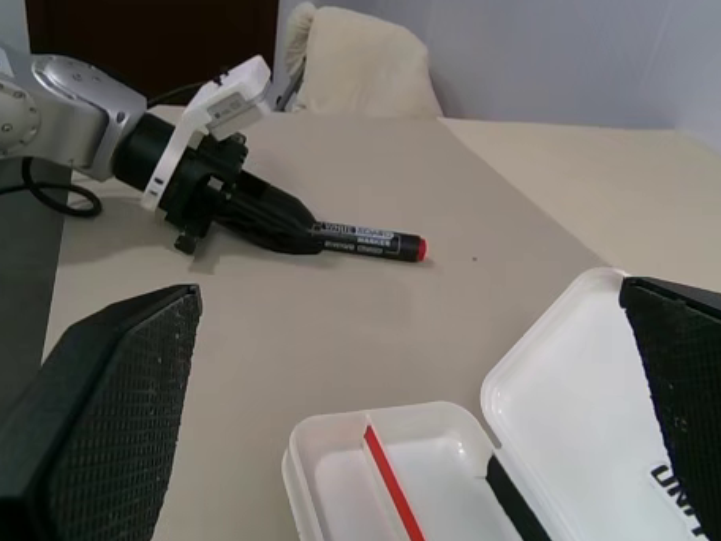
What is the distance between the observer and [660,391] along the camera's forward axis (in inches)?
3.58

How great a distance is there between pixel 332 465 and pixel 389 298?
0.499 ft

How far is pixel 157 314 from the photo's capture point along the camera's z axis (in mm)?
83

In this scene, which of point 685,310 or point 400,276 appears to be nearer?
point 685,310

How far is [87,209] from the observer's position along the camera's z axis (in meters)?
0.443

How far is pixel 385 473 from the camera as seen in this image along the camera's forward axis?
0.279m

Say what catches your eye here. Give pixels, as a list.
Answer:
- pale cushion (356, 64)

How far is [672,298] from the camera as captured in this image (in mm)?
89

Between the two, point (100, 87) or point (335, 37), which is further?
point (335, 37)

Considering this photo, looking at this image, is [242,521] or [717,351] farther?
[242,521]

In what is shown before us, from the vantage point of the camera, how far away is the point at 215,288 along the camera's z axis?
1.325 ft

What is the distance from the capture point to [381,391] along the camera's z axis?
340 mm

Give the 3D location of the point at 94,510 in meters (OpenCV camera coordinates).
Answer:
(-0.027, 0.024, 0.063)

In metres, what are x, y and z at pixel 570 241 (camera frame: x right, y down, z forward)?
(0.181, -0.025, 0.536)

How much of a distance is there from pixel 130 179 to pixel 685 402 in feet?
1.214

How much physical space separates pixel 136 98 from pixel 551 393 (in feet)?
0.988

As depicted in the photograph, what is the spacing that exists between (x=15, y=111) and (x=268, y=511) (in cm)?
25.2

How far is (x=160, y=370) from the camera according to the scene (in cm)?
8.3
